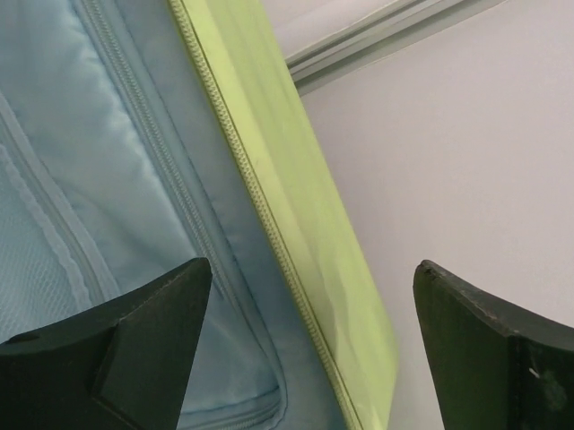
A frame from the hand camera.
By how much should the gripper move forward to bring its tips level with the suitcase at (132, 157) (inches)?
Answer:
~1.5 inches
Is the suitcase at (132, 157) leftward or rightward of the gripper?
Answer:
left
